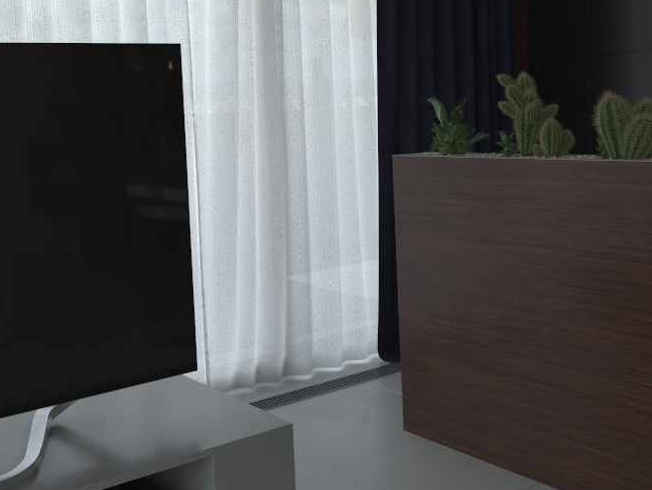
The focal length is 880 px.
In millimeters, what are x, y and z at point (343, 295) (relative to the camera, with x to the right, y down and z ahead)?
(75, 222, 3964)

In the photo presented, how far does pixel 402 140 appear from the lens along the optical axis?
13.2 feet

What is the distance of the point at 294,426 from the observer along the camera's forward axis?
325 cm

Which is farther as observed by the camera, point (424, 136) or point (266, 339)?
point (424, 136)

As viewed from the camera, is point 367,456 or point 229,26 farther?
point 229,26

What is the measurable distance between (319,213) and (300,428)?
984 millimetres

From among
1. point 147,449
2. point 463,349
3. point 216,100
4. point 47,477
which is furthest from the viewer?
point 216,100

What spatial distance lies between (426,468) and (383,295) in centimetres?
124

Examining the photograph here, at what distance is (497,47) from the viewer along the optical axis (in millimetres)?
4376

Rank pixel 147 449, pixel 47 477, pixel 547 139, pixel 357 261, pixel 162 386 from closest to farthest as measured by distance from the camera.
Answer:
1. pixel 47 477
2. pixel 147 449
3. pixel 162 386
4. pixel 547 139
5. pixel 357 261

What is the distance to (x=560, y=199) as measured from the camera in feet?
8.32

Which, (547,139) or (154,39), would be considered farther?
(154,39)

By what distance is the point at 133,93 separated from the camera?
176cm

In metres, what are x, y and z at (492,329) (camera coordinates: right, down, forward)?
(0.51, 0.26, 2.80)

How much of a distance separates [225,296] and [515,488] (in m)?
1.35

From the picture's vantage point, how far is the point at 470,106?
4.19 meters

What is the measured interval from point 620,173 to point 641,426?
0.67m

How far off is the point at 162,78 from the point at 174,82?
0.03 meters

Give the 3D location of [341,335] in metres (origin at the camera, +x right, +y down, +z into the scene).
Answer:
(0.06, 0.39, 3.91)

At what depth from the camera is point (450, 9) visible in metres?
4.05

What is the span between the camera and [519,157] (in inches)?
105

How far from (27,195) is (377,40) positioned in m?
2.47

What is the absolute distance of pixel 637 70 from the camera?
3.96 m
